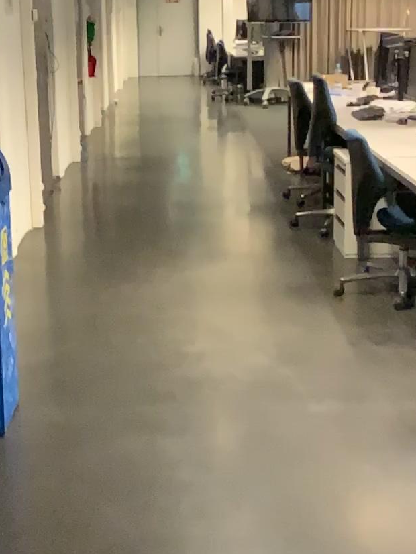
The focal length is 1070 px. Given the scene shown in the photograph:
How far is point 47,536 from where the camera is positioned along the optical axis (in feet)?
10.4

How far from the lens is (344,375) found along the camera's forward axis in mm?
4458

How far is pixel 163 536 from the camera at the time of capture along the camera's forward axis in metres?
3.16

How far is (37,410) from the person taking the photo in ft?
13.6

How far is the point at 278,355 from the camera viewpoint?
4707mm
